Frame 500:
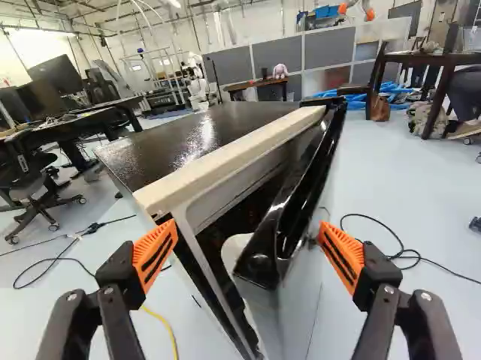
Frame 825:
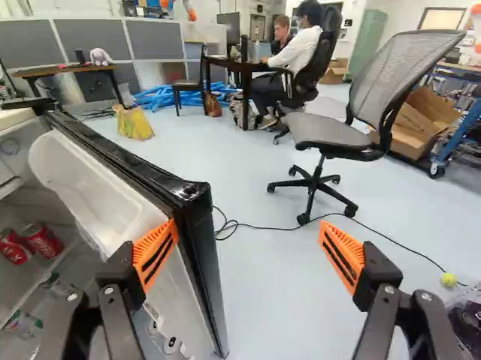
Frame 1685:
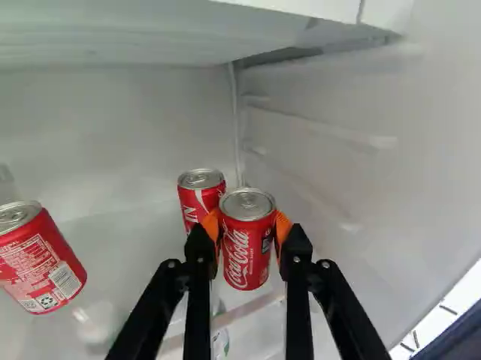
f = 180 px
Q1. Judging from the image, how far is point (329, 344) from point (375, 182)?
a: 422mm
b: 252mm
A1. b: 252mm

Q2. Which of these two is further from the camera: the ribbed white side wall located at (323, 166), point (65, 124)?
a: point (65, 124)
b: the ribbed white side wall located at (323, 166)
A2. a: point (65, 124)

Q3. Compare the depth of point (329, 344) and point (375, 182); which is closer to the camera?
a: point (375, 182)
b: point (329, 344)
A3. a: point (375, 182)

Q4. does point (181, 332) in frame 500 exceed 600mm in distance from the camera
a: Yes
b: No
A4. a: Yes

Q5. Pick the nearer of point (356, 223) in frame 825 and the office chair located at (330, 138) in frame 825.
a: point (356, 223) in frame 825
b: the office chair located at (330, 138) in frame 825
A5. b: the office chair located at (330, 138) in frame 825

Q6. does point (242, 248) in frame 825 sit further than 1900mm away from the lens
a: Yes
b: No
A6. b: No

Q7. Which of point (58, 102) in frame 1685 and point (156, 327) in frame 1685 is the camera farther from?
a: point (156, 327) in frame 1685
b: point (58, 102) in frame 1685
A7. b: point (58, 102) in frame 1685

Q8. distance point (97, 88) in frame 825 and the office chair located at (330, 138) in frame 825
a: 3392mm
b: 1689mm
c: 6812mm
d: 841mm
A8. a: 3392mm

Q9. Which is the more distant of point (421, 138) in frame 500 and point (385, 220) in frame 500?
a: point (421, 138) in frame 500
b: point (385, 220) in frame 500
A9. a: point (421, 138) in frame 500

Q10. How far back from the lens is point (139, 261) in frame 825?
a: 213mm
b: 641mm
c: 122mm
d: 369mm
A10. c: 122mm

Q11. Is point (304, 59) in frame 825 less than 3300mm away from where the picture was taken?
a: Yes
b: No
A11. a: Yes

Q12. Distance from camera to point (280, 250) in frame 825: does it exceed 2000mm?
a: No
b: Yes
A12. a: No

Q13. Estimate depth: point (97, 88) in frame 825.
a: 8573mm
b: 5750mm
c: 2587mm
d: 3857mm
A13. c: 2587mm

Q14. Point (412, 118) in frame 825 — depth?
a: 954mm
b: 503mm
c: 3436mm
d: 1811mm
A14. d: 1811mm

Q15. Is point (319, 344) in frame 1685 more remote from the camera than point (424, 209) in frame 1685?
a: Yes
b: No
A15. a: Yes

